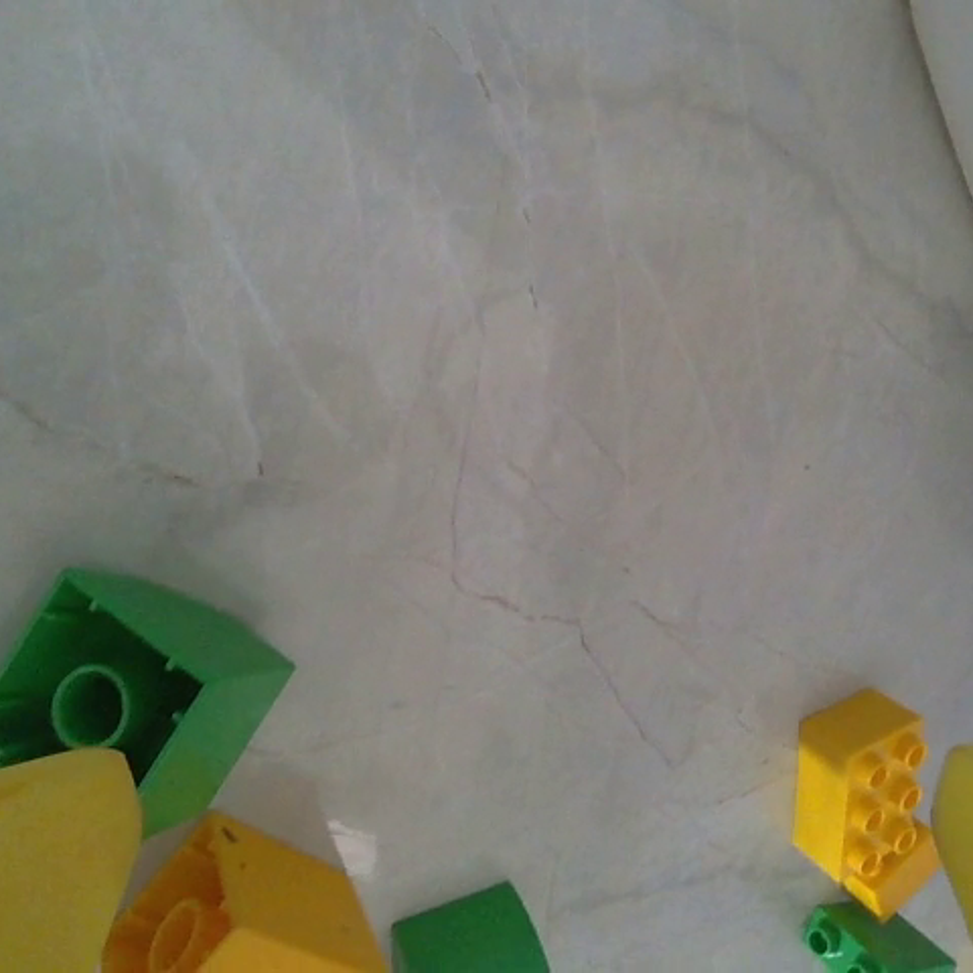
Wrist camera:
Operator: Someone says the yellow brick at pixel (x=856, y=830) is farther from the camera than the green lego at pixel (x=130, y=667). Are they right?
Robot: Yes
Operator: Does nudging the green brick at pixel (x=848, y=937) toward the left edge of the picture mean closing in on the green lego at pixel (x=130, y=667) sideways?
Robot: Yes
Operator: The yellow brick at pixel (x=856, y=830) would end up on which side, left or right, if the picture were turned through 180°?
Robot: Left
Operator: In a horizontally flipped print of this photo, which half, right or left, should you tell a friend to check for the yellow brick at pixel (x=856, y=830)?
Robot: Left
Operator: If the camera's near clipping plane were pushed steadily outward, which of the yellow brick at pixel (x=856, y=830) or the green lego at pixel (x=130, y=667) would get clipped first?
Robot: The green lego
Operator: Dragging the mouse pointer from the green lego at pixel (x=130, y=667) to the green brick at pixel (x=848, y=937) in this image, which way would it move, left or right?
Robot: Right
